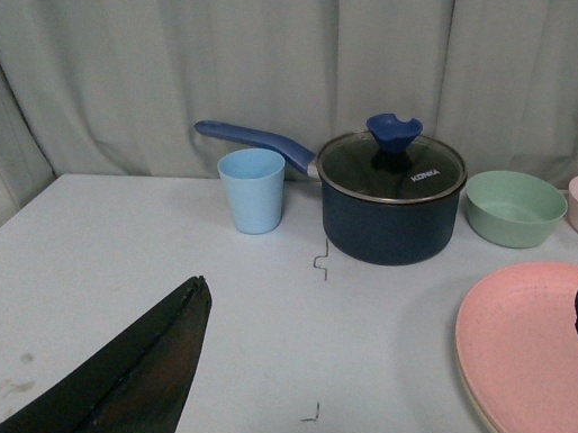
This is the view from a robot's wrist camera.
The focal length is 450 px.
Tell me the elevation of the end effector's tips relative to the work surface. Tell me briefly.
The tips are 25.7cm up.
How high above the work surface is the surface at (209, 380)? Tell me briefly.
Its height is 0.0cm.
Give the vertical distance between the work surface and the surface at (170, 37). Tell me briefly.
Its height is 21.5cm.
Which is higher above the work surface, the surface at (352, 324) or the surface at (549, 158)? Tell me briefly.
It's the surface at (549, 158).
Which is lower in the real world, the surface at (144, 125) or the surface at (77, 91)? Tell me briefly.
The surface at (144, 125) is lower.
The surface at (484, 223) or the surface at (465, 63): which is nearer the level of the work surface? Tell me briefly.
The surface at (484, 223) is lower.
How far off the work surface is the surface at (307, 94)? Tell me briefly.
It's 14.7cm up.
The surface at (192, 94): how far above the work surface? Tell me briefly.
It's 14.2cm up.
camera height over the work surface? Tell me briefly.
The camera is at 32.6cm.
